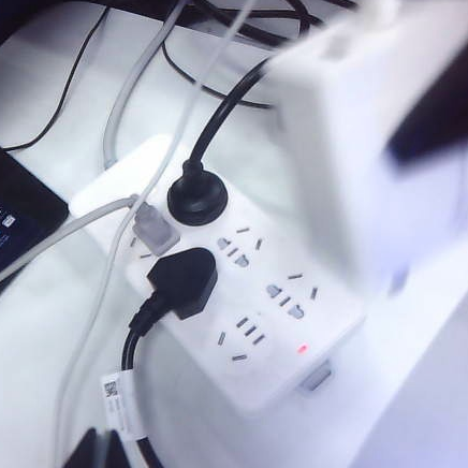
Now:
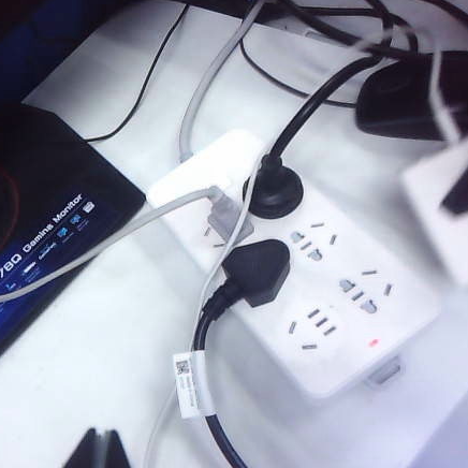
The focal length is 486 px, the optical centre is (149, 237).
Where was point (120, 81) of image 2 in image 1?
[40, 86]
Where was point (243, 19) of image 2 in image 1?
[164, 22]
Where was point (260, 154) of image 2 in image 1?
[182, 159]
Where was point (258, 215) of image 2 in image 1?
[183, 222]
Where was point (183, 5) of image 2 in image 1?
[103, 8]
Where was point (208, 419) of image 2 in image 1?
[140, 443]
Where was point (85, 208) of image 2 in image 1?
[4, 222]
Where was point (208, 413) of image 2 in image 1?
[139, 437]
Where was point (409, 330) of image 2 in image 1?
[336, 333]
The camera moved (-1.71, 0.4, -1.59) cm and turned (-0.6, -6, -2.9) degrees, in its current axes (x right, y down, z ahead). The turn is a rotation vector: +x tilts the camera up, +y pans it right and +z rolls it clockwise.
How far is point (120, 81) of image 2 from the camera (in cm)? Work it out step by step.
Match in image 1: (40, 86)
Lens distortion: small
Without the rotation = (40, 86) rotated by (0.6, 6, 2.9) degrees = (100, 79)
Parallax in x = 100 − 120 = -20 px
Pixels from centre = 100 − 149 = -49 px
Depth = (focal length × move right − pixels from centre × move ahead) ÷ parallax = (486 × (-1.71) − (-49) × (-1.59)) ÷ (-20) = (-831.06 − 77.91) ÷ (-20) = -908.97 ÷ (-20) = 45.4 cm
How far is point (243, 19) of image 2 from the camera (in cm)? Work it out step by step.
Match in image 1: (164, 22)
Lens distortion: small
Without the rotation = (164, 22) rotated by (0.6, 6, 2.9) degrees = (227, 16)
Parallax in x = 227 − 243 = -16 px
Pixels from centre = 227 − 149 = 78 px
Depth = (focal length × move right − pixels from centre × move ahead) ÷ parallax = (486 × (-1.71) − 78 × (-1.59)) ÷ (-16) = (-831.06 − (-124.02)) ÷ (-16) = -707.04 ÷ (-16) = 44.2 cm
